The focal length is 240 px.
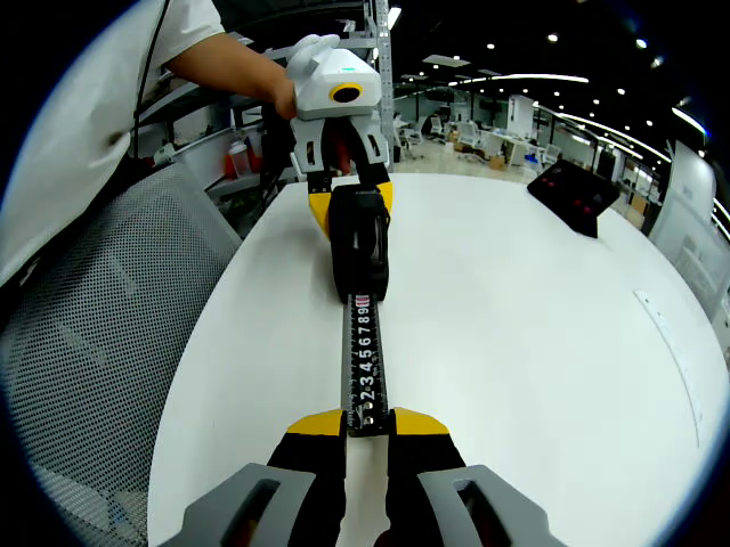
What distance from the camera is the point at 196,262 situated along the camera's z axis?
23.8 centimetres

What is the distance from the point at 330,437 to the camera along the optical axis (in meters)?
0.08

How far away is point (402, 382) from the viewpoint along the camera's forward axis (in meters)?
0.15

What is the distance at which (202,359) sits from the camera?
0.16m

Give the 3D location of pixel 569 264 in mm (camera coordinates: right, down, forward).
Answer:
(278, -33, 246)

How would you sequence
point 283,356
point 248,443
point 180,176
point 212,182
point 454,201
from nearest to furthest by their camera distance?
point 248,443, point 283,356, point 180,176, point 454,201, point 212,182

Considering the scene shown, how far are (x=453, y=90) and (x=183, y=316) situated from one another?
610.2 centimetres

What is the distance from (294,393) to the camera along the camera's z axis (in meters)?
0.14

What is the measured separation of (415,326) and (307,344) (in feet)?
0.28

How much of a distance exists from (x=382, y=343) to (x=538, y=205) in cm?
48.4

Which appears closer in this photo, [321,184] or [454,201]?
[321,184]

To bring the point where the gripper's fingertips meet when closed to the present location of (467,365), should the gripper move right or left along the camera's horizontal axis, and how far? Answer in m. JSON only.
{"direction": "right", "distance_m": 0.066}

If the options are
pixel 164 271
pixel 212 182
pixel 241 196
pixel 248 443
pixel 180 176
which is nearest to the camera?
pixel 248 443

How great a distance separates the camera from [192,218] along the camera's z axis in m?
0.24

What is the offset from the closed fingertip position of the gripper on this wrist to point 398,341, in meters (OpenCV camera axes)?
(0.018, -0.023, 0.048)

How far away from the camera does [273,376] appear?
0.498 ft

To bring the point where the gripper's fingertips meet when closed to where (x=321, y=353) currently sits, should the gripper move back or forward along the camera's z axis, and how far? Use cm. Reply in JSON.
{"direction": "forward", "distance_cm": 4.2}

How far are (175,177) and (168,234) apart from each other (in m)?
0.08

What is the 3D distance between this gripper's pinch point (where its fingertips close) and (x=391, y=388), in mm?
23

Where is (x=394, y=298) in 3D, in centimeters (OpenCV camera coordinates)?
(2.2, 0.8, 20.9)

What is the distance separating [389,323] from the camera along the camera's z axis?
7.37 inches

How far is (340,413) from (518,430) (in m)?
0.12

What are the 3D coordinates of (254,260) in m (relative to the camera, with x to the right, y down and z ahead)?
(-0.134, -0.034, 0.262)

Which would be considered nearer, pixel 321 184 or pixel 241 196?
pixel 321 184

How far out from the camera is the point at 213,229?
0.900 feet

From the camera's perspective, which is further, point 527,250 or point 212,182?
point 212,182

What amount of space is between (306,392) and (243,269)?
17.1 centimetres
